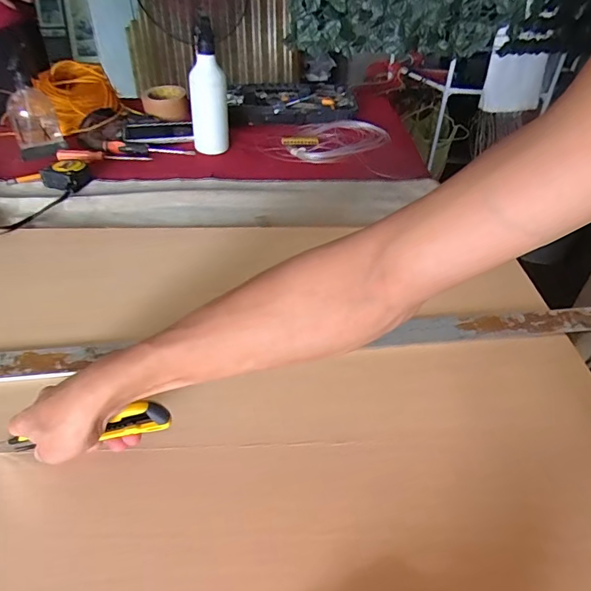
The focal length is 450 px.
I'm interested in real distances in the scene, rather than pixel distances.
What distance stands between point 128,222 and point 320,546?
23.01 inches

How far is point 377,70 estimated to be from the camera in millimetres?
2241

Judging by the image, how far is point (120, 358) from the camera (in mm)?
325

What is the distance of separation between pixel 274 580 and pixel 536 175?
0.332 meters

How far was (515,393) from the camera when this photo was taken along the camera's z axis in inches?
18.85

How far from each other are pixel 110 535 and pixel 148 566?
0.042 metres

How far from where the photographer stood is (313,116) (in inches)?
41.10

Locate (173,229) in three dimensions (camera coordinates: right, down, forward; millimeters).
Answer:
(-187, -101, 680)

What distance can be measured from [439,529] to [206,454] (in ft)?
0.699

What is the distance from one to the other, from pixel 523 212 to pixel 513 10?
158.4cm

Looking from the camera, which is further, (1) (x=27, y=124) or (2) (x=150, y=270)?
(1) (x=27, y=124)

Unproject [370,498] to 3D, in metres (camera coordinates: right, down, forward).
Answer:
(0.065, 0.176, 0.387)

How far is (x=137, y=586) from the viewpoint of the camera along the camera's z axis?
0.339 metres

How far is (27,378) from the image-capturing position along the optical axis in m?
0.464

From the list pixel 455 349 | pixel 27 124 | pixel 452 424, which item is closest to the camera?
pixel 452 424

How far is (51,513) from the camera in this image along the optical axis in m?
0.376

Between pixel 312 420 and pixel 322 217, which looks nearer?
pixel 312 420

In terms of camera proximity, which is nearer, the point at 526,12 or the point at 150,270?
the point at 150,270

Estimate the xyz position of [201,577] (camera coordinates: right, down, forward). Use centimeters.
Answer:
(-7.2, 21.8, 34.4)

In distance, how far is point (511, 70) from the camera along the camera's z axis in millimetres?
1548

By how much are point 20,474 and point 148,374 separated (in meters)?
0.185

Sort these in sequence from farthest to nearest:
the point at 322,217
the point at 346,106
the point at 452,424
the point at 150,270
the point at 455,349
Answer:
the point at 346,106
the point at 322,217
the point at 150,270
the point at 455,349
the point at 452,424

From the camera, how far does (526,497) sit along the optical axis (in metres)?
0.393
